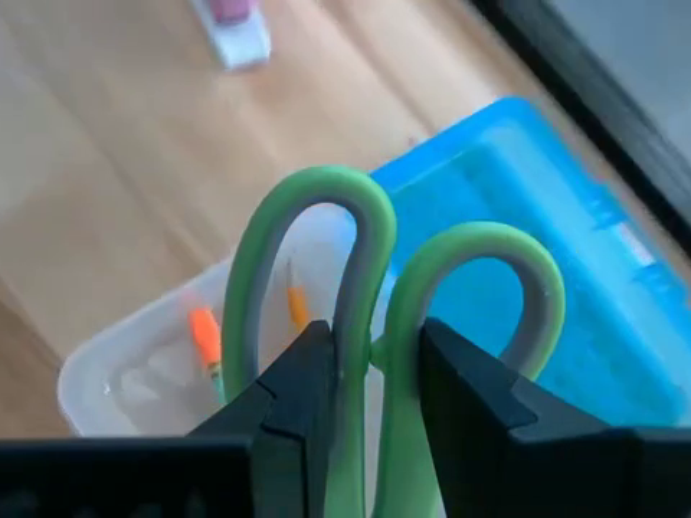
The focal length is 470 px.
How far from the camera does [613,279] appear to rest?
0.888 feet

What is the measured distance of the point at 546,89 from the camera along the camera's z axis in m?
0.310

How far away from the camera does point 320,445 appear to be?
0.245 feet

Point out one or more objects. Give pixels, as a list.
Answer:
- clear box (136,382)

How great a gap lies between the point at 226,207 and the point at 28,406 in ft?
0.390

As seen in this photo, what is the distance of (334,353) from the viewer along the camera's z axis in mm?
96

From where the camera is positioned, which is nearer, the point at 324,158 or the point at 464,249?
the point at 464,249

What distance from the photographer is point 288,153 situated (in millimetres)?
247

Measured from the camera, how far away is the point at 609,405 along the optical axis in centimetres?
25.8

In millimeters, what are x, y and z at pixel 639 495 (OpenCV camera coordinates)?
(24, 19, 38)

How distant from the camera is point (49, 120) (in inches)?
8.53

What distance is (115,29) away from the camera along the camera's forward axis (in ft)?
0.783

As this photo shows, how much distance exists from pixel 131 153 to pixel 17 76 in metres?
0.064

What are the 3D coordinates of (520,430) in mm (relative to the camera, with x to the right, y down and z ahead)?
(22, 22, 60)

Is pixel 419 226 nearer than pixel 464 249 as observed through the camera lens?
No

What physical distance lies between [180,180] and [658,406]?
28.5 centimetres

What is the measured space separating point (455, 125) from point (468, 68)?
6.3 cm

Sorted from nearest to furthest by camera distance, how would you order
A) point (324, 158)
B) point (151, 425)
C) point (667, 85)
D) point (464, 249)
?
point (464, 249), point (151, 425), point (324, 158), point (667, 85)
